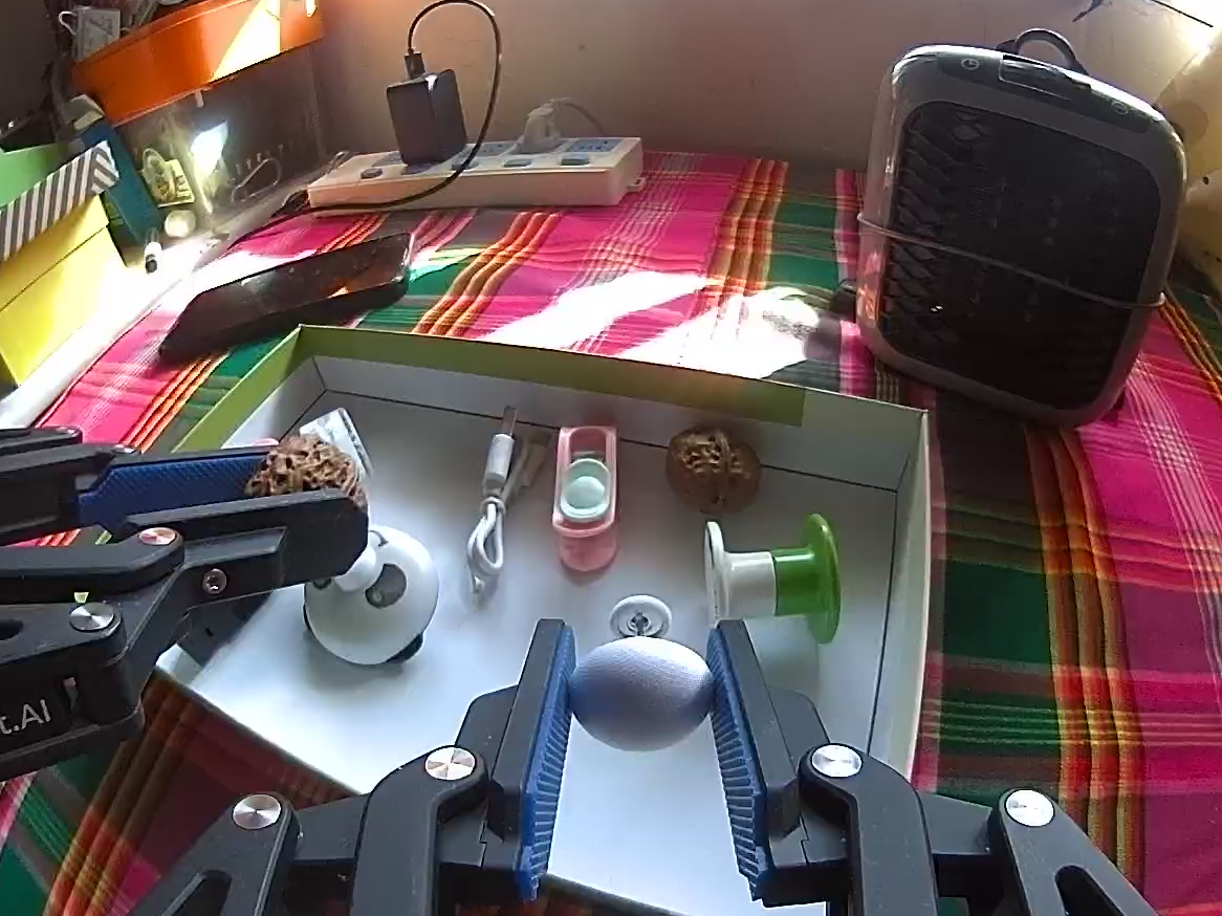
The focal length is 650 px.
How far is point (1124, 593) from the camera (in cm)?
16.6
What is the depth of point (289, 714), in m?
0.157
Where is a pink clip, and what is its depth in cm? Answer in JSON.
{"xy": [583, 515], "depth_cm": 17.5}
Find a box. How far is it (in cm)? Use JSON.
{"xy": [640, 822], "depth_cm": 13.7}
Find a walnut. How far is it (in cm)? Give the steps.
Position in the image: (711, 467)
Edge pixels: (667, 471), (761, 471)
Apparent span = 761 − 667 = 94 px
Real span ≈ 2.8 cm
Distance from the camera = focal length × real span / apparent span = 650 × 2.8 / 94 = 19.4 cm
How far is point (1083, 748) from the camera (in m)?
0.134
